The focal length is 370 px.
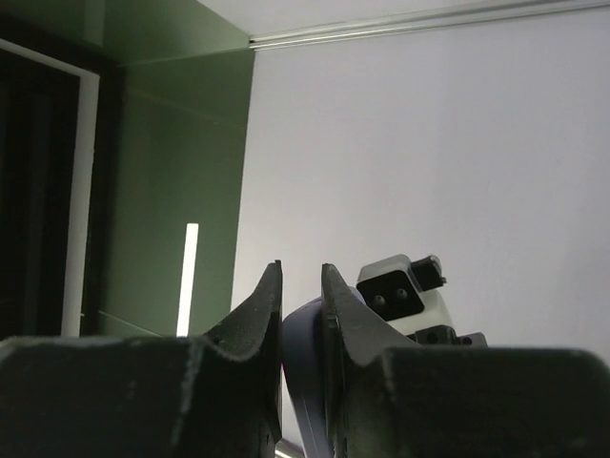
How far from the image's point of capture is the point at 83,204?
4.883 ft

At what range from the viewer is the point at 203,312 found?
1225mm

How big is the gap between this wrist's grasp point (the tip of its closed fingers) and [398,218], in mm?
658

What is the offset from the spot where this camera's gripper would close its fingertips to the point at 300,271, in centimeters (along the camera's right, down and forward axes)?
(-2.0, 7.7, 73.5)

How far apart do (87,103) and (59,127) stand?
0.14 m

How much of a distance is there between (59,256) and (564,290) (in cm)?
170.4

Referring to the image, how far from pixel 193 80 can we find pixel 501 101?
3.171 feet

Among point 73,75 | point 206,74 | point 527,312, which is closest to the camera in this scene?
point 527,312

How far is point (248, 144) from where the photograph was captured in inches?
37.36

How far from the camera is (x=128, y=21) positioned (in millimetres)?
1223

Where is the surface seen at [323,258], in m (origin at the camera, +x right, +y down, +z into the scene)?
(0.032, 0.060, 0.857)

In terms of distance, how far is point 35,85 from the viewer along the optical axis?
1352mm

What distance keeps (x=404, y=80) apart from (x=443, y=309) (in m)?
0.63

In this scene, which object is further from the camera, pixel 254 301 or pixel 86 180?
pixel 86 180

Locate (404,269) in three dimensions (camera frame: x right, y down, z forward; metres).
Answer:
(0.071, 0.028, 0.277)

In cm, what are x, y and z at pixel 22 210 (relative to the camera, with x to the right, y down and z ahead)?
(-109.6, -8.2, 140.6)

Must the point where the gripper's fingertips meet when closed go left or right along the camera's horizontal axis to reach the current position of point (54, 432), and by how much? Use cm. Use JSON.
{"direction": "left", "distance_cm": 1.9}

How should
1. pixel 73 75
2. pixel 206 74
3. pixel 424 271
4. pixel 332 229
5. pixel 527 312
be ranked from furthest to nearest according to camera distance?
1. pixel 73 75
2. pixel 206 74
3. pixel 332 229
4. pixel 527 312
5. pixel 424 271

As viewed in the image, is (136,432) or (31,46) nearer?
(136,432)

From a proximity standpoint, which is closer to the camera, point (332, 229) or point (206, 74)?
point (332, 229)

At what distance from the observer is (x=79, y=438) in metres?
0.03

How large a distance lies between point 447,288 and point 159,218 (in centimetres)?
101.1

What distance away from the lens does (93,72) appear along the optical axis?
56.07 inches

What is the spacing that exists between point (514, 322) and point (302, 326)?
713mm

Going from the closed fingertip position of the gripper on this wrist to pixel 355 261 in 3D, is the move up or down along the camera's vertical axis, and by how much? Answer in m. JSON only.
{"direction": "down", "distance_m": 0.049}

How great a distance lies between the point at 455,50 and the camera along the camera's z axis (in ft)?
2.42

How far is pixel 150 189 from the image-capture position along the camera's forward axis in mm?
1348
